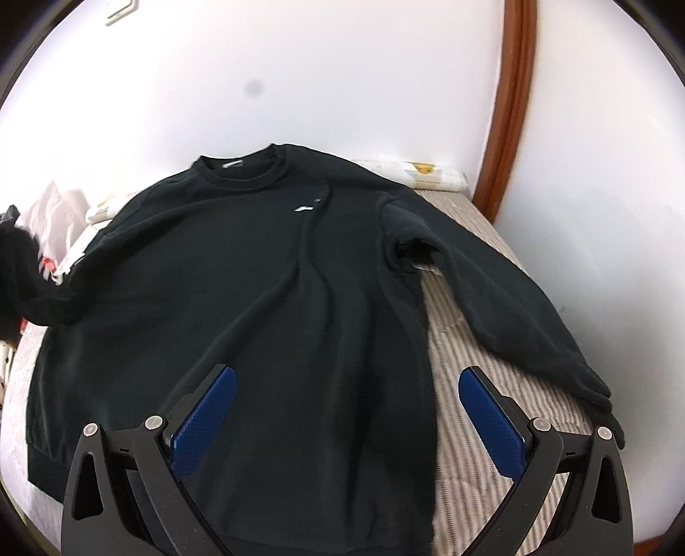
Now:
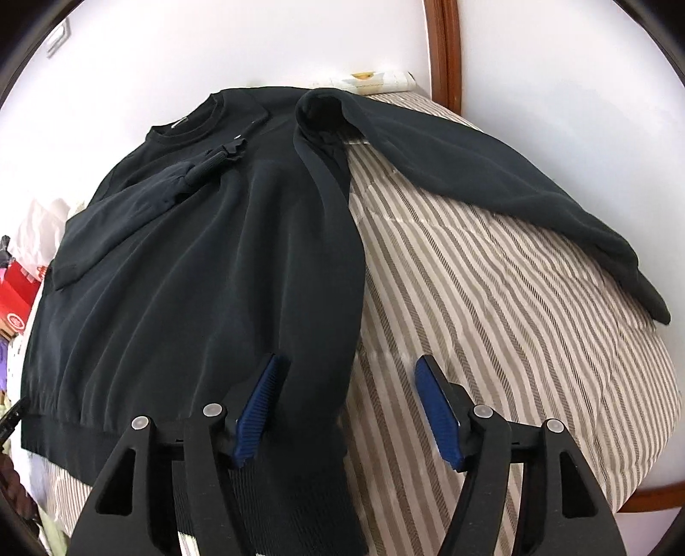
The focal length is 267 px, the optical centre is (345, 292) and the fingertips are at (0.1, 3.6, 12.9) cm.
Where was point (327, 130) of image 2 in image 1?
[406, 255]
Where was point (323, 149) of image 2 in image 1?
[402, 278]
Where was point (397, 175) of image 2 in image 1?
[462, 323]
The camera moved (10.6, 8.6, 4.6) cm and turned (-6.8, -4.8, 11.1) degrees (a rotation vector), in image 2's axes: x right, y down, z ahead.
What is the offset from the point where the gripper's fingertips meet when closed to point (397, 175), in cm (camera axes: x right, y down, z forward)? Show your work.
Same point in image 1: (462, 323)
Lens distortion: too large to triangulate
Depth ≈ 22.4 cm
Right of the camera ≈ 4.7 cm
Down from the camera ≈ -10.6 cm
Offset = (right, down, depth) − fingertips = (4.7, -10.6, 22.4) − (0.1, 3.6, 12.9) = (4.6, -14.2, 9.5) cm
If I closed now, would that point be between the fingertips? no
